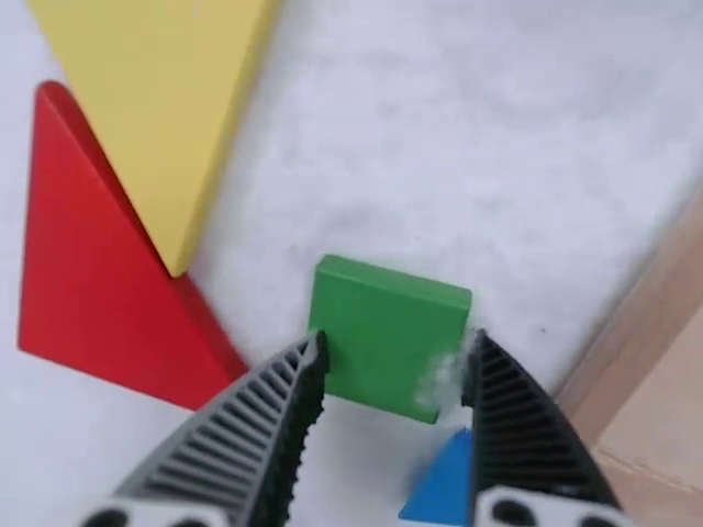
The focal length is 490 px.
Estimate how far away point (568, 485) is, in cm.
8.1
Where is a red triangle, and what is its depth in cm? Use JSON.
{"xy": [103, 312], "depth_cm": 12.1}
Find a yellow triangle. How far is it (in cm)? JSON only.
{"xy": [159, 70], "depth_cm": 9.8}
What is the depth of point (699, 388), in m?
0.123
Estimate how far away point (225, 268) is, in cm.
12.1
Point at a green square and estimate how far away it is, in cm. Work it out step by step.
Pixel: (389, 323)
Edge pixels: (308, 319), (445, 355)
Apparent span = √((445 − 308)² + (355 − 319)²) = 142 px
Actual span ≈ 3.4 cm
Depth = focal length × actual span / apparent span = 490 × 3.4 / 142 = 11.7 cm
